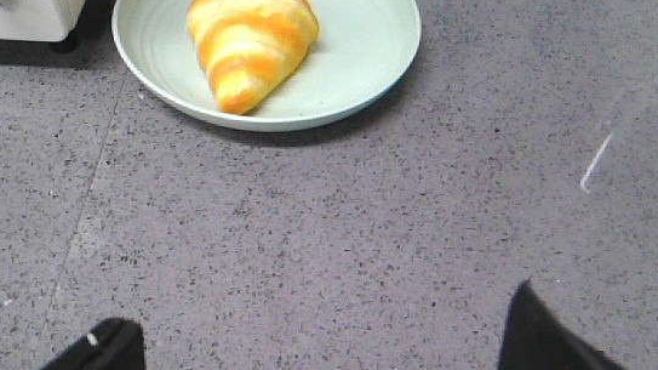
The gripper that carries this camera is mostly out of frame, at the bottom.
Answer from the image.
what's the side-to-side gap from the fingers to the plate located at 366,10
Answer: Right by 0.036 m.
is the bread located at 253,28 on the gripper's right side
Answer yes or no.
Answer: No.
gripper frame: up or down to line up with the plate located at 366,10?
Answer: Up.
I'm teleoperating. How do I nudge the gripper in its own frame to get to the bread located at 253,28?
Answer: Left by 0.037 m, up by 0.038 m and forward by 0.269 m.
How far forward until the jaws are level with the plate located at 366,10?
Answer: 0.343 m.
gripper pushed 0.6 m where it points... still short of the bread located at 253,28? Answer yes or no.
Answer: No.
